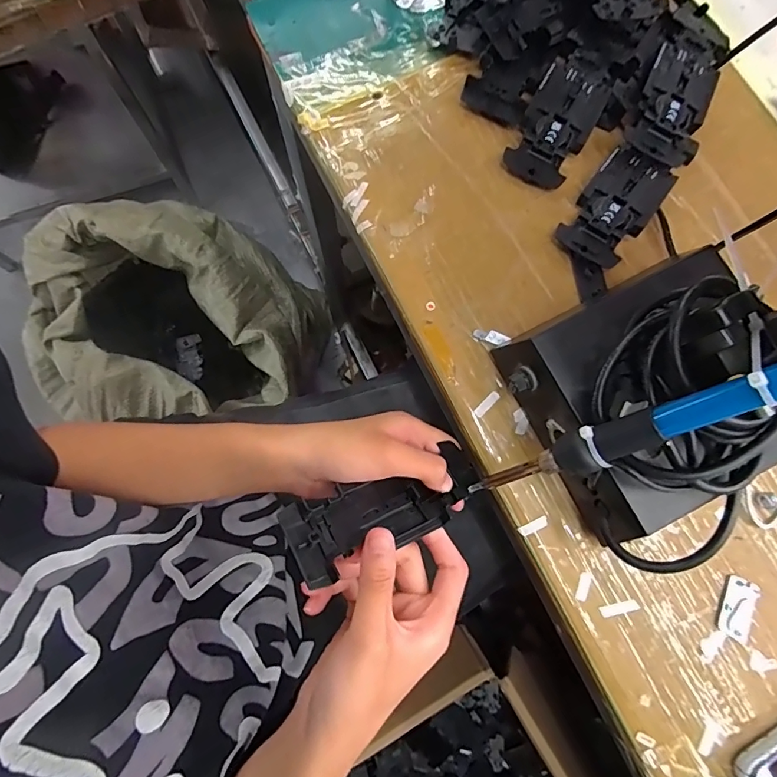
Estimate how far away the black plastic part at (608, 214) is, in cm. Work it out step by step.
Endpoints: (648, 156), (578, 257)
Physical span ≈ 8.5 cm
Span in pixels = √((648 − 578)² + (257 − 156)²) = 123 px
Focal length ≈ 460 px
Distance from the camera = focal length × physical span / span in pixels = 460 × 8.5 / 123 = 31.8 cm
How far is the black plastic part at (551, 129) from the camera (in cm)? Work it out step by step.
Endpoints: (591, 61), (522, 181)
Physical span ≈ 10.0 cm
Span in pixels = √((591 − 522)² + (181 − 61)²) = 138 px
Distance from the camera = focal length × physical span / span in pixels = 460 × 10.0 / 138 = 33.3 cm
